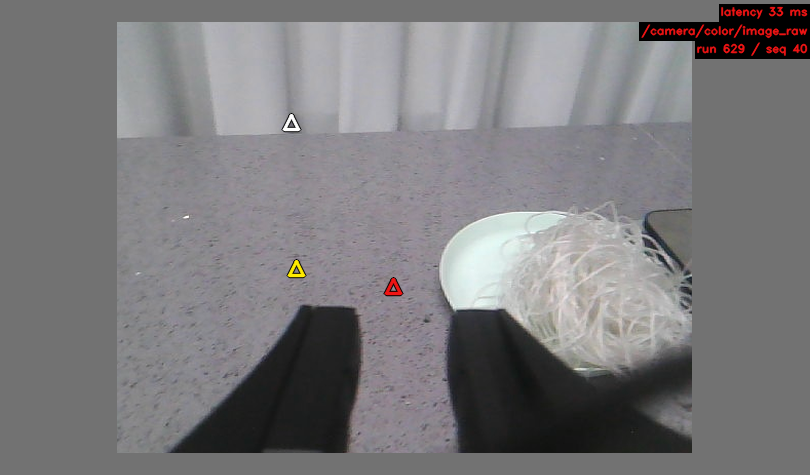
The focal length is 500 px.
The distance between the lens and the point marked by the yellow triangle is 0.440 m.
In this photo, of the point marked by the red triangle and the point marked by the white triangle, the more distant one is the point marked by the white triangle.
